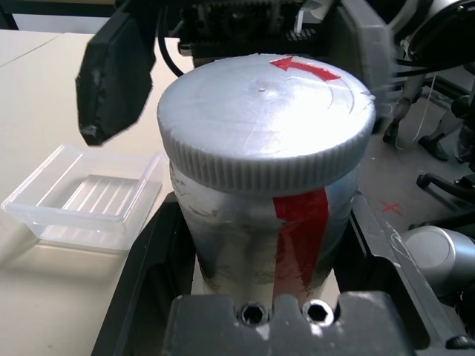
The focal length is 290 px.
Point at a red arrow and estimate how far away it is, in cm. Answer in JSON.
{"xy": [284, 63], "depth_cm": 9.0}
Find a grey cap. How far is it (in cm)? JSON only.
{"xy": [272, 125], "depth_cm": 6.8}
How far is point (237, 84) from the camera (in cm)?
8.3
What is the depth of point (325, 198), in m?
0.071
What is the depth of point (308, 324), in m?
0.062
